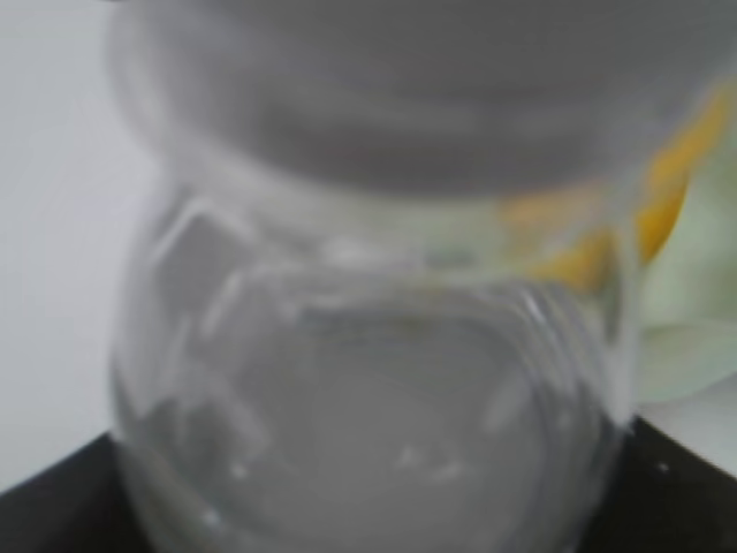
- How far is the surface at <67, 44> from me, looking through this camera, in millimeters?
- Roughly 275 millimeters from the viewpoint.
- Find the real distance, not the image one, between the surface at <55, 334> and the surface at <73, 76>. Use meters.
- I'd say 0.138 meters.
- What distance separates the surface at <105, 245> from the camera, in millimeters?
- I'd estimate 203 millimeters.
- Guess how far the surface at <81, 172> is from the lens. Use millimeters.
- Somewhere near 224 millimeters.
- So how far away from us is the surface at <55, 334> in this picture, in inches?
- It's about 7.1 inches away.
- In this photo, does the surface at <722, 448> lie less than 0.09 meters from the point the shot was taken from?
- Nope
